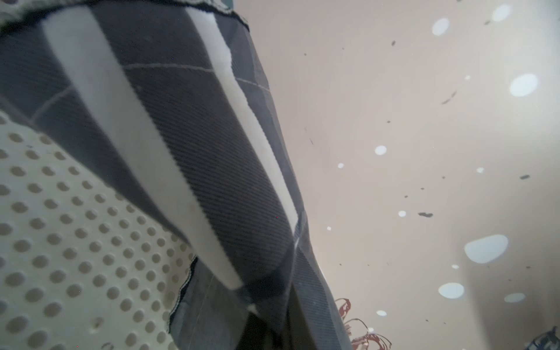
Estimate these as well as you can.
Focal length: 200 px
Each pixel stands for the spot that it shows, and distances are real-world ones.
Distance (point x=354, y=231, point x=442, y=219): 7.6 centimeters.
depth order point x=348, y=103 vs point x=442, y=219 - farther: Point x=442, y=219.
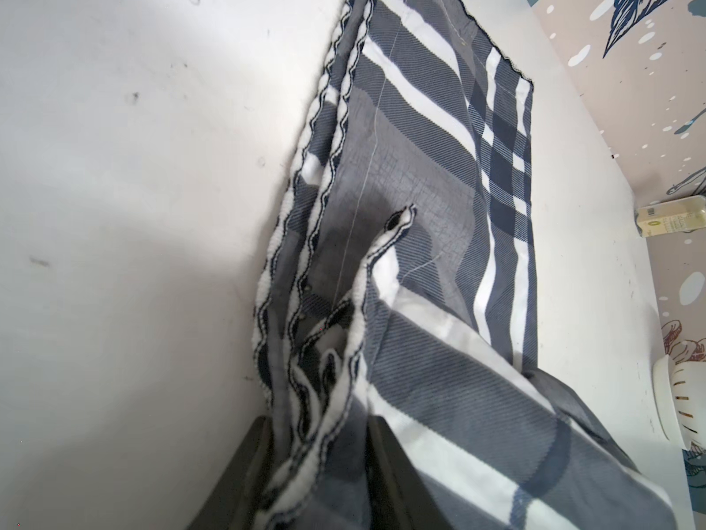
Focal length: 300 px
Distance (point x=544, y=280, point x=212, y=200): 27.6 centimeters.
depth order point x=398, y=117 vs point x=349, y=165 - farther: Point x=398, y=117.
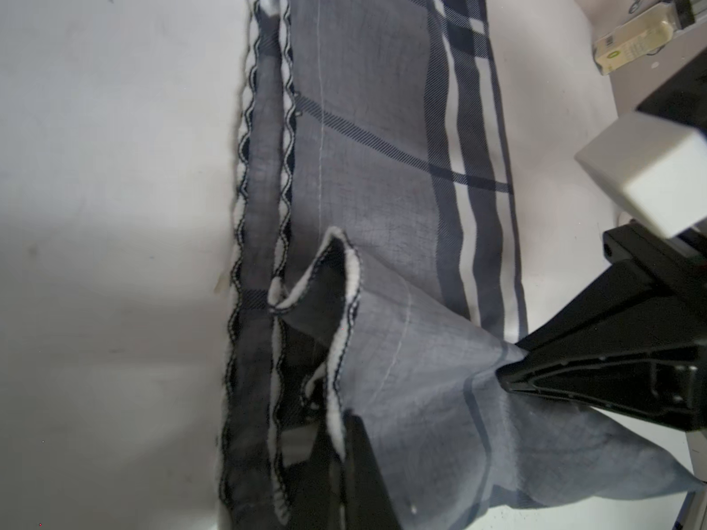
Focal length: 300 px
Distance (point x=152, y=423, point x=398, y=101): 18.1 centimeters.
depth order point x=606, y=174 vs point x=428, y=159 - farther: Point x=428, y=159.
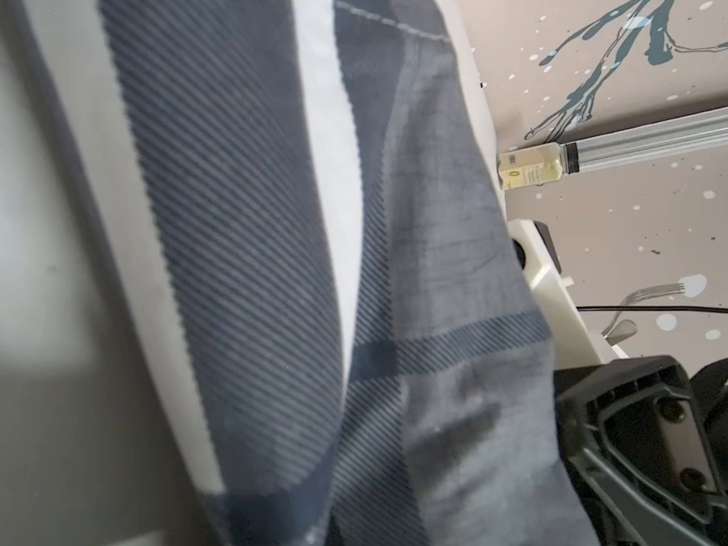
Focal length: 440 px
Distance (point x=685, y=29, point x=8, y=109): 79.9 centimeters.
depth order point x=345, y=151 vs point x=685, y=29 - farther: Point x=685, y=29.
